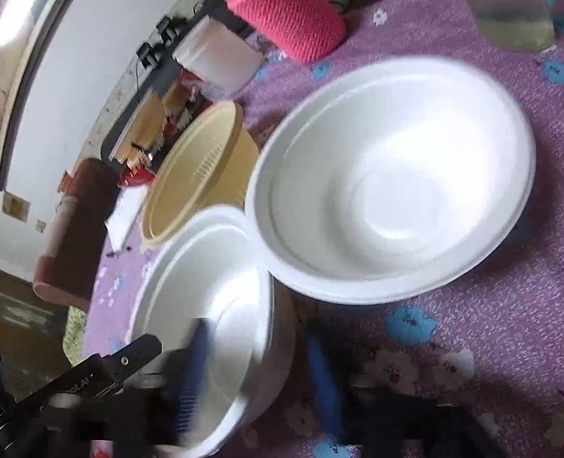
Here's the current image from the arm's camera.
What's the camera depth reading for pixel x=457, y=134, in inches? Round it.

Its depth is about 5 inches.

Depth comparison between pixel x=222, y=224 and pixel x=146, y=181: which is farther?

Pixel x=146, y=181 is deeper.

How much more distant from the viewpoint is pixel x=300, y=55 than pixel x=343, y=324, in inches? Round it.

Pixel x=300, y=55 is 5 inches farther back.

closer to camera: pixel x=53, y=224 or pixel x=21, y=377?

Pixel x=53, y=224 is the nearer one.

Estimate the distance that separates pixel x=457, y=134 and pixel x=343, y=324. Give it in inches. Round it.

Approximately 4 inches.

